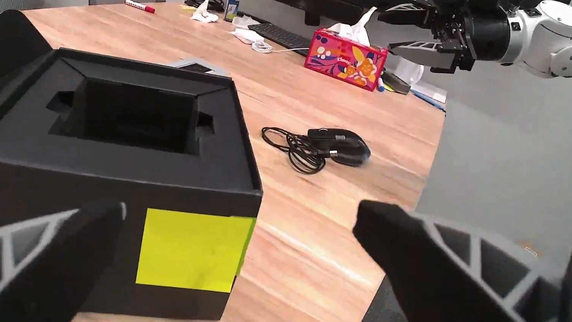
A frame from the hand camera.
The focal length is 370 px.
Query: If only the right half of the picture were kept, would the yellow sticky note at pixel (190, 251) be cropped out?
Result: yes
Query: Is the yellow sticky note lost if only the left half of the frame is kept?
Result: no
